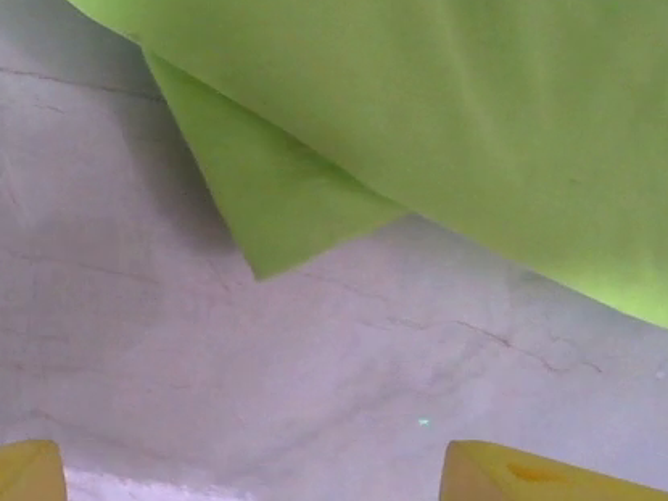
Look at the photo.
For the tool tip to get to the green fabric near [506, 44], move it 2 inches right, 2 inches up and 3 inches forward.
